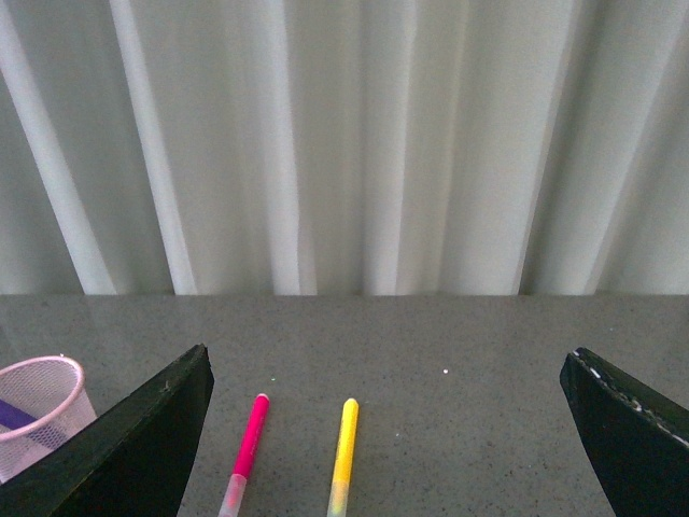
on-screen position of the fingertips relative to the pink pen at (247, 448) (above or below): Above.
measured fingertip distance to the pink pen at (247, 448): 0.347 meters.
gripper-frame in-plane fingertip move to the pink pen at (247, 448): Left by 0.100 meters, down by 0.279 meters.
